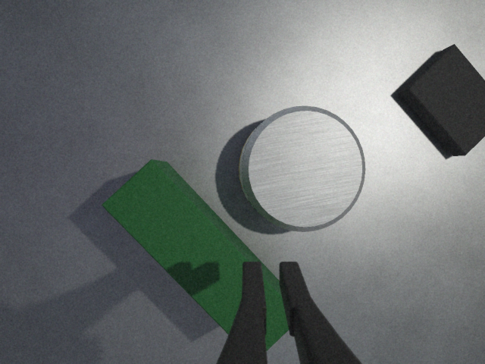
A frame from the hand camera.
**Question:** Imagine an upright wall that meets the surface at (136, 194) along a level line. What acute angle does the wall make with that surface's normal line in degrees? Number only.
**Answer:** 0

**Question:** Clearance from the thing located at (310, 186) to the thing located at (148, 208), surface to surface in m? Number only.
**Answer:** 0.023

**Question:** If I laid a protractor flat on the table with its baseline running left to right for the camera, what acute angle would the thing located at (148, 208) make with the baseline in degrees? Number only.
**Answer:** 47

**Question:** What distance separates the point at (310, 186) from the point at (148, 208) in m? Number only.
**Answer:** 0.106

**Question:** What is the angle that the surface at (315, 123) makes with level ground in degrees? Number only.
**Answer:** 0

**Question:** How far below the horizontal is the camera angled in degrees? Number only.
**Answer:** 85

